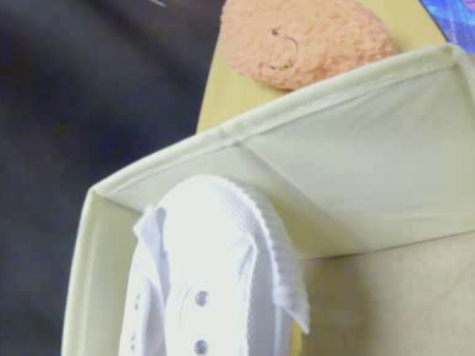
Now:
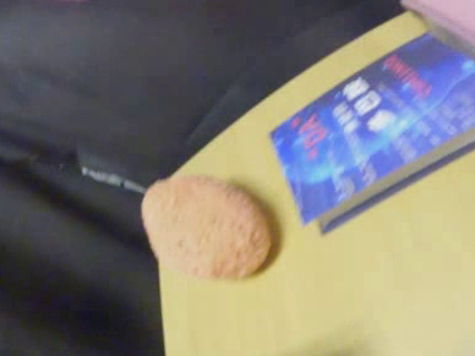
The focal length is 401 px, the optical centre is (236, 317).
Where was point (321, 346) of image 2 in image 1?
hidden
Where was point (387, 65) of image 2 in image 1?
out of view
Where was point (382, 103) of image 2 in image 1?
out of view
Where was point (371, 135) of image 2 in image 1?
out of view
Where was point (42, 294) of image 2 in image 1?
[42, 97]
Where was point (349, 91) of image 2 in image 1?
out of view
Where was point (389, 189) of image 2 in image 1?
out of view
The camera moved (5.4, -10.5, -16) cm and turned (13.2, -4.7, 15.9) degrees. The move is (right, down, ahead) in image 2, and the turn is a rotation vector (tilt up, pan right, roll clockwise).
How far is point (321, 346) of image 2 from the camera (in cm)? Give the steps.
Same point in image 1: hidden, so can't triangulate
Depth ≈ 40.7 cm
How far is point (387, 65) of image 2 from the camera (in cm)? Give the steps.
Same point in image 1: out of view, so can't triangulate
Depth ≈ 34.1 cm
